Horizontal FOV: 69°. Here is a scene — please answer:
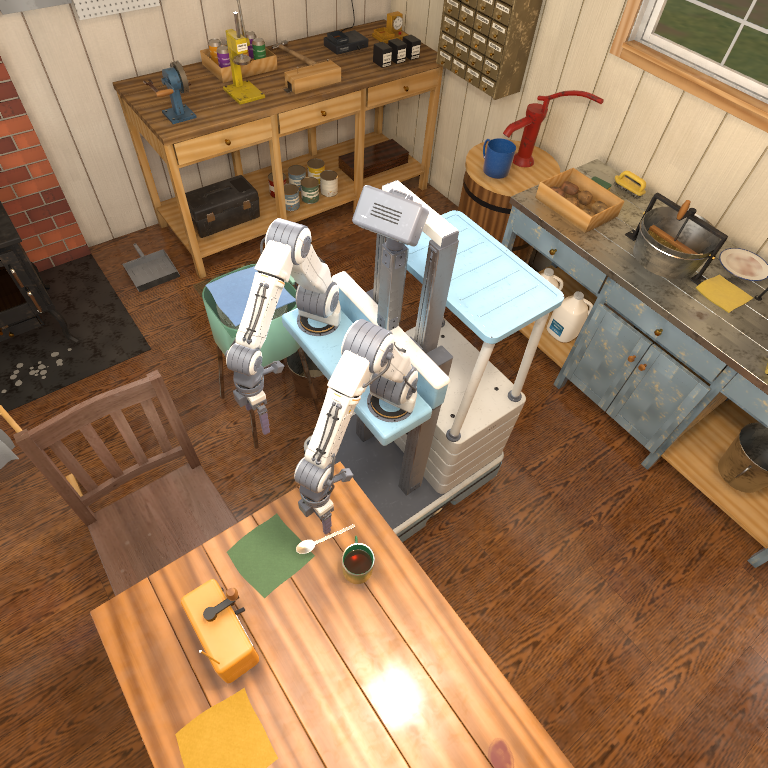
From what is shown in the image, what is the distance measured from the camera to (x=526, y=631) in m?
2.148

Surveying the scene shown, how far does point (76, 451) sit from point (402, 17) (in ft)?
9.751

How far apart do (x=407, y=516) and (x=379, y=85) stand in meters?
2.314

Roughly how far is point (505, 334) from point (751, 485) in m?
1.564

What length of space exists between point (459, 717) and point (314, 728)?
1.100ft

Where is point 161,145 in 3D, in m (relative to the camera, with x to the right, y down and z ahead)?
(-1.035, -1.110, 2.582)

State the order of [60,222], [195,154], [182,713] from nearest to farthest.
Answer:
[182,713]
[195,154]
[60,222]

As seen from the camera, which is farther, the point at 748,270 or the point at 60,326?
the point at 60,326

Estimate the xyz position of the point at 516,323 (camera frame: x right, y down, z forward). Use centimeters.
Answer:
(36.9, -16.9, 154.6)

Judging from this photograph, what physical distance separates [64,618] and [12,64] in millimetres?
2404

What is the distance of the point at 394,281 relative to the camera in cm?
143.5

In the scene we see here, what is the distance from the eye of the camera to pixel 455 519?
240.8 centimetres

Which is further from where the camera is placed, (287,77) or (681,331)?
(287,77)

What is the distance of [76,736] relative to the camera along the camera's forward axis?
1861mm

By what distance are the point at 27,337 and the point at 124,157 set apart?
111.3cm

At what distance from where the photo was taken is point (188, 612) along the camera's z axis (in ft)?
4.149

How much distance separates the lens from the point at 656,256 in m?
2.179

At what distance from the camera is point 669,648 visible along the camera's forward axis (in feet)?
7.027

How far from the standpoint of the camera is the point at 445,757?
1244 mm

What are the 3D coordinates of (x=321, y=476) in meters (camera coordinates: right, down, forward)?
(-0.128, 0.190, 1.139)

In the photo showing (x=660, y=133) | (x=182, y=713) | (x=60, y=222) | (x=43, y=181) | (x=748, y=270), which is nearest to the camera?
(x=182, y=713)

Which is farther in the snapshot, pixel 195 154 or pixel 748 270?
pixel 195 154

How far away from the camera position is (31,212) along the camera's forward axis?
2910mm
